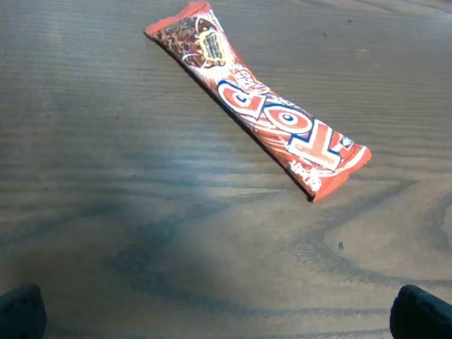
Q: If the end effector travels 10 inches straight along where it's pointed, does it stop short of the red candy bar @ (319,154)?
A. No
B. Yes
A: A. No
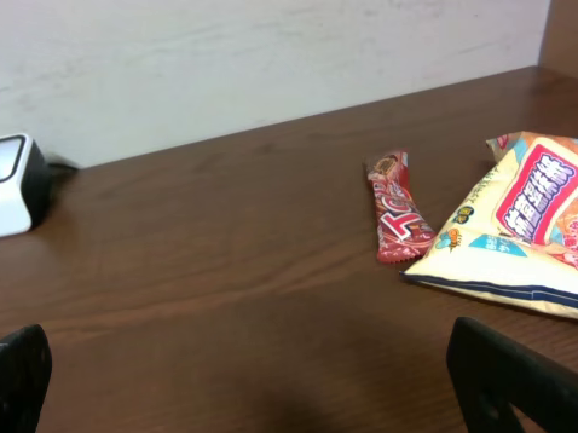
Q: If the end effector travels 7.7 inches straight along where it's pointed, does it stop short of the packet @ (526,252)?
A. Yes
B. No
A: B. No
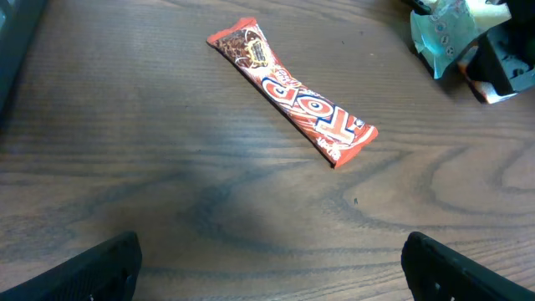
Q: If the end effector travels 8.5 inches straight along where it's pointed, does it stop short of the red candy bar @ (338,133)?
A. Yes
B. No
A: B. No
